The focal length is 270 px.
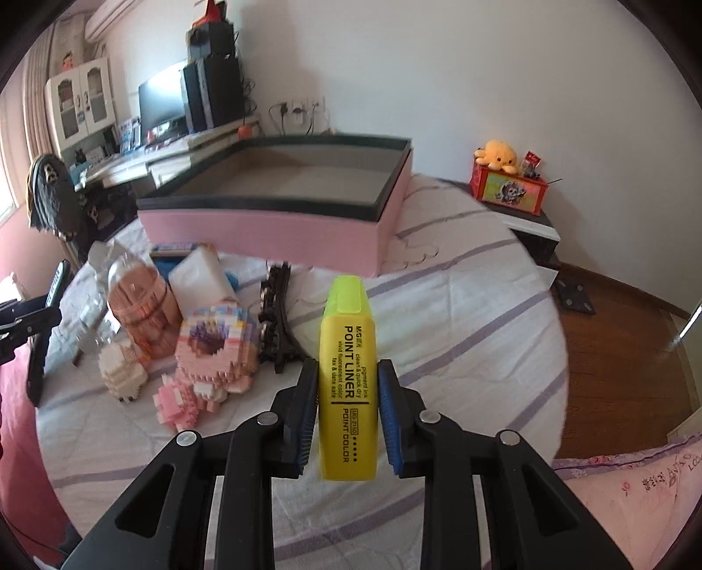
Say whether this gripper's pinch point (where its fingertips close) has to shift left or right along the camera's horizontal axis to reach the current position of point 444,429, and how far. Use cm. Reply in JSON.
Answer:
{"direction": "right", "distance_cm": 2.7}

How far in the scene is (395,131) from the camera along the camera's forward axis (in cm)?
108.9

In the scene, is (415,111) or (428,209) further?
(415,111)

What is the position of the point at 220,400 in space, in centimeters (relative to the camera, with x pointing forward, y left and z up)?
(13.1, 6.9, -5.5)

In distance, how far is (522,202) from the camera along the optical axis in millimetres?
939

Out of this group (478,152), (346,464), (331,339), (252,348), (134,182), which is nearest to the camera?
(346,464)

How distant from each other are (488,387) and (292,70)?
58.32 inches

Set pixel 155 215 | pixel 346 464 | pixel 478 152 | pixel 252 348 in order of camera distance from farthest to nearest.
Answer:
pixel 478 152 > pixel 155 215 > pixel 252 348 > pixel 346 464

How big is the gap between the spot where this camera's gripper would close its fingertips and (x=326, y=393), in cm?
3.2

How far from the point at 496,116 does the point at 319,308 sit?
1301 mm

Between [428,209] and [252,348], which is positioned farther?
[428,209]

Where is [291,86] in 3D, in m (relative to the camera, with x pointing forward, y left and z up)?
(1.021, 0.272, 1.070)

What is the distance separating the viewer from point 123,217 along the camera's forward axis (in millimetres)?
1308

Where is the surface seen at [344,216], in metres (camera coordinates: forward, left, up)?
(0.178, 0.001, 0.057)

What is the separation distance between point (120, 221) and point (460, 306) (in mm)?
2032

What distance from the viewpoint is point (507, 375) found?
0.450 ft

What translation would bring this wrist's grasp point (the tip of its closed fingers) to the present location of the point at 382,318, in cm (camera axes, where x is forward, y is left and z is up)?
(4.5, -2.3, 2.5)

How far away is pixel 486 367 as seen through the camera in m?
0.143

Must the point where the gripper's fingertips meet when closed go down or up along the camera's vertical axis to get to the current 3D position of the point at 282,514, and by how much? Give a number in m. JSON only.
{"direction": "down", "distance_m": 0.060}

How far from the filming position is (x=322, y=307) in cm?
18.5

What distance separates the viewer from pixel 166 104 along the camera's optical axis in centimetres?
100.2

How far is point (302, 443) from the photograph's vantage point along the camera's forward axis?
7.1 cm

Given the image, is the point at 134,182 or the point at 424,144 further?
the point at 134,182

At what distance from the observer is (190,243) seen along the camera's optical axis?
9.53 inches

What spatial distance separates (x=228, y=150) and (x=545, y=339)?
473mm

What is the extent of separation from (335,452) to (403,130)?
1340 millimetres

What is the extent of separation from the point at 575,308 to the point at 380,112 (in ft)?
4.680
